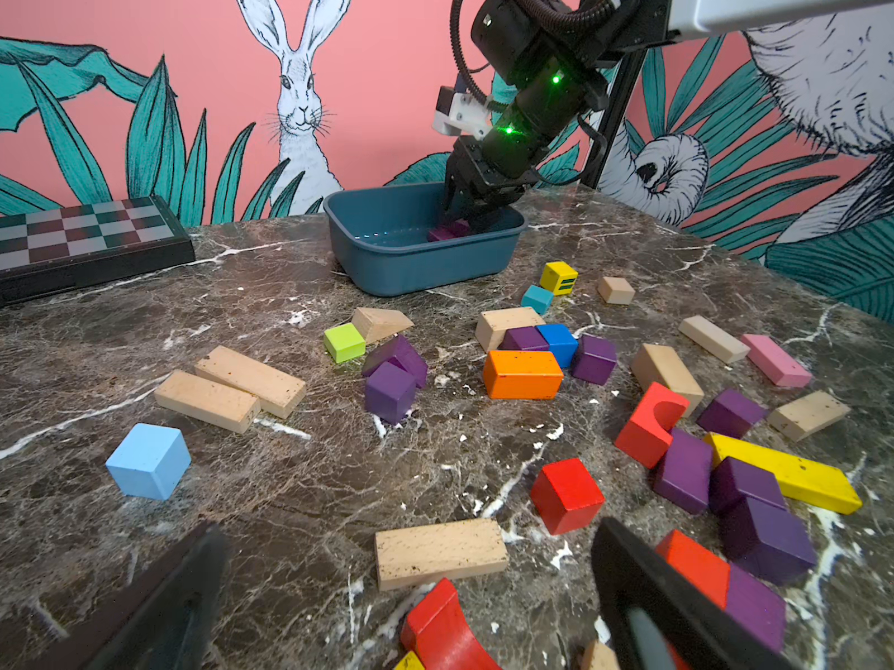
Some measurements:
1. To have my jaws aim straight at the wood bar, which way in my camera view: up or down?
down
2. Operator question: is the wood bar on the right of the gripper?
yes
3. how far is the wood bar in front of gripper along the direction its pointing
approximately 73 millimetres
